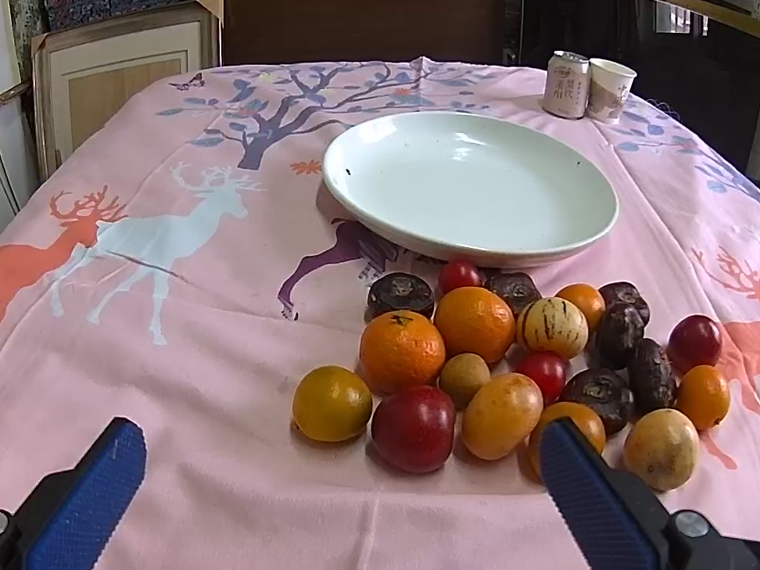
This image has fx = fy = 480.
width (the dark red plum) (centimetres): 3.8
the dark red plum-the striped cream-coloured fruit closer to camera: dark red plum
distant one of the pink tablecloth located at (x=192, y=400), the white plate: white plate
